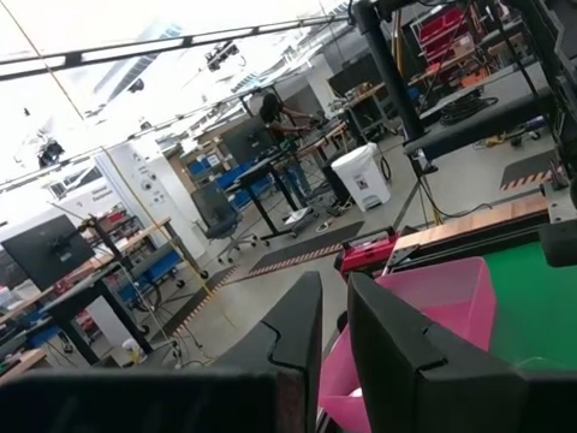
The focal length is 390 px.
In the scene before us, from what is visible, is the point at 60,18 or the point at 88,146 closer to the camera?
the point at 60,18

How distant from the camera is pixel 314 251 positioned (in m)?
3.821

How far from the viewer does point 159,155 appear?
5.412 meters

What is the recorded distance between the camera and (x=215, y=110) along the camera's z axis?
18.092 ft

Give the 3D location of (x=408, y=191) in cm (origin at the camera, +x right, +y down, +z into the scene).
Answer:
(119.6, -24.6, 386.3)

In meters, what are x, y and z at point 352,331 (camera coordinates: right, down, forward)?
(0.016, 0.029, 0.099)

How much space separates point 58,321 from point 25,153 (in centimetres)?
282.0

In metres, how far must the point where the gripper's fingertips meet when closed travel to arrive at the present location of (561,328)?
0.462

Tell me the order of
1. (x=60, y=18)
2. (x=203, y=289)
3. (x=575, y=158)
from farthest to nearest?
(x=203, y=289) > (x=60, y=18) > (x=575, y=158)

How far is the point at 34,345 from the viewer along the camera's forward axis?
9.133 ft

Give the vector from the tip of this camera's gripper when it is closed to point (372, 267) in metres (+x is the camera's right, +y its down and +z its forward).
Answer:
(0.461, 0.270, 2.086)

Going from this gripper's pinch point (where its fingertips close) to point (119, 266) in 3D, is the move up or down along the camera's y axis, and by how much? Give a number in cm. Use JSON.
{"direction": "down", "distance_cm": 37.0}

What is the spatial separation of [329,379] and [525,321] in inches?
10.20

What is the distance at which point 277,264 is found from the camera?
4.079 metres

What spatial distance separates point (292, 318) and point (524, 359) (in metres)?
0.466

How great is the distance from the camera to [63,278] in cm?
282.2

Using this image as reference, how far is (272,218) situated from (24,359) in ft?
11.312

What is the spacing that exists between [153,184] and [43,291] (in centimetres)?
287.5

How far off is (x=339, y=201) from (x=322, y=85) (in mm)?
1808

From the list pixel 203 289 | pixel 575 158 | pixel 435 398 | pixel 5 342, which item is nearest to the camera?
pixel 435 398

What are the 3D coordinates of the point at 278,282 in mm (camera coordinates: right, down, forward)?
(-92, 606, 3607)

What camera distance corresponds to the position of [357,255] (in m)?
2.214

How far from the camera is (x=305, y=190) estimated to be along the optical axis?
17.128 feet

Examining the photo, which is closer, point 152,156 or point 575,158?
point 575,158

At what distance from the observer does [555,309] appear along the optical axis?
1.536 ft

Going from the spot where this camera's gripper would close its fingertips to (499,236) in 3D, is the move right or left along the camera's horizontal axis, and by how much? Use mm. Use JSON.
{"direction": "right", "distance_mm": 354}

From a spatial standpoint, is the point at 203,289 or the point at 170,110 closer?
the point at 203,289
